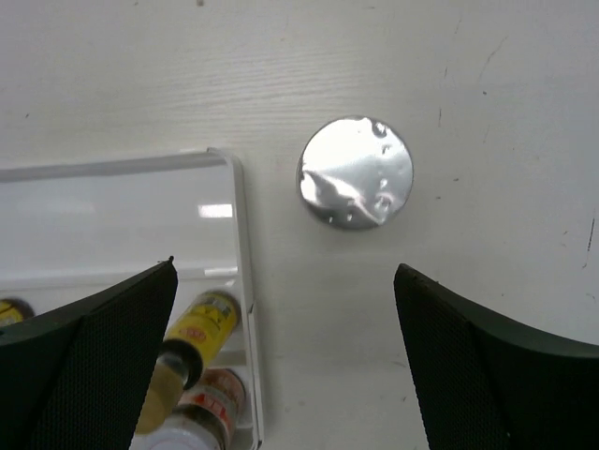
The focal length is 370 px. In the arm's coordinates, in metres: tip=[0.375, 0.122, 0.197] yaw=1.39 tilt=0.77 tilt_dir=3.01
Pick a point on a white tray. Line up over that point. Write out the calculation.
White tray: at (84, 227)
Where the gripper would land: (301, 225)
Error right in the picture ~ -0.199 m
Error up in the picture ~ -0.004 m
Picture right, in the arm's axes = (cos(yaw), sin(yaw)) = (cos(1.39), sin(1.39)) = (0.180, 0.984)
Picture up, in the arm's axes = (-sin(yaw), cos(yaw)) = (-0.984, 0.180)
Move = error right * picture right + error up * picture up = -0.199 * (0.180, 0.984) + (-0.004) * (-0.984, 0.180) = (-0.032, -0.197) m
New position = tip + move = (0.375, 0.122) + (-0.032, -0.197) = (0.343, -0.075) m
Distance to move = sqrt((-0.032)**2 + (-0.197)**2) = 0.200 m
Lined up to begin with (within 0.02 m)? 0.200 >= 0.02, so no
